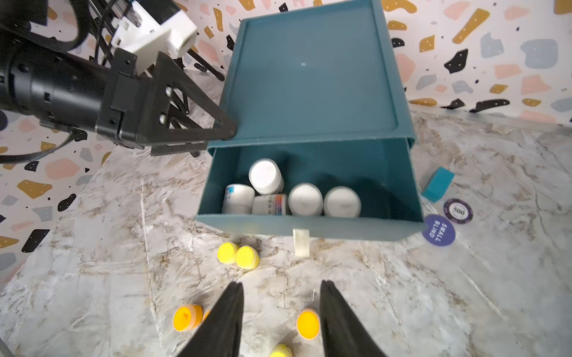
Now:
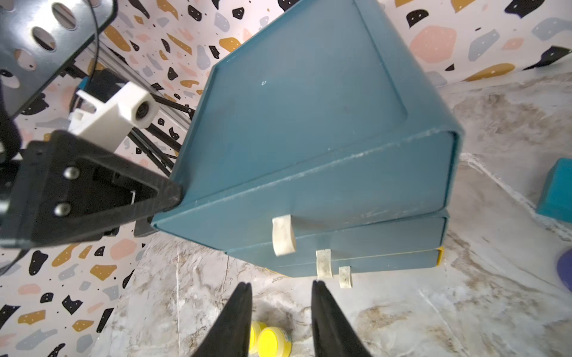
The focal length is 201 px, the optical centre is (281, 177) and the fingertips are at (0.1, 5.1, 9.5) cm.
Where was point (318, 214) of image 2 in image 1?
[332, 173]
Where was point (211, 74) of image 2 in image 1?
[243, 28]
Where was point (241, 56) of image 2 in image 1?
[275, 27]
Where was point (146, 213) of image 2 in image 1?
[210, 138]
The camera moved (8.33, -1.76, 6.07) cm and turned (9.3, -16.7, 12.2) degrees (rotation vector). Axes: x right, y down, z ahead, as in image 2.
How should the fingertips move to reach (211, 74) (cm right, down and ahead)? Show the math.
Same point in image 1: (243, 28)
Lens distortion: small
Without the rotation = (243, 28) rotated by (-9.3, 16.7, -12.2) degrees = (279, 81)
Shift in x = 279 - 211 = 68 px
Pixels from centre = 279 - 281 = -2 px
Depth = (focal length * move right - pixels from centre * move ahead) / shift = (201 * 8.33 - (-2) * 6.07) / 68 = (1674.33 - (-12.14)) / 68 = 1686.47 / 68 = 24.8 cm
Right of the camera ≈ -8.6 cm
Down from the camera ≈ -11.8 cm
From the fingertips = (right, down, depth) - fingertips = (-8.6, -11.8, 24.8) - (0.1, 5.1, 9.5) = (-8.7, -16.9, 15.3) cm
If I closed now, would that point be between the fingertips? no
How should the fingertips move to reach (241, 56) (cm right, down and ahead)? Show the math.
Same point in image 1: (275, 27)
Lens distortion: small
Without the rotation = (275, 27) rotated by (-9.3, 16.7, -12.2) degrees = (306, 69)
Shift in x = 306 - 241 = 65 px
Pixels from centre = 306 - 281 = 25 px
Depth = (focal length * move right - pixels from centre * move ahead) / shift = (201 * 8.33 - 25 * 6.07) / 65 = (1674.33 - 151.75) / 65 = 1522.58 / 65 = 23.4 cm
Right of the camera ≈ -4.7 cm
Down from the camera ≈ -13.1 cm
From the fingertips = (right, down, depth) - fingertips = (-4.7, -13.1, 23.4) - (0.1, 5.1, 9.5) = (-4.8, -18.2, 13.9) cm
If I closed now, would that point be between the fingertips? no
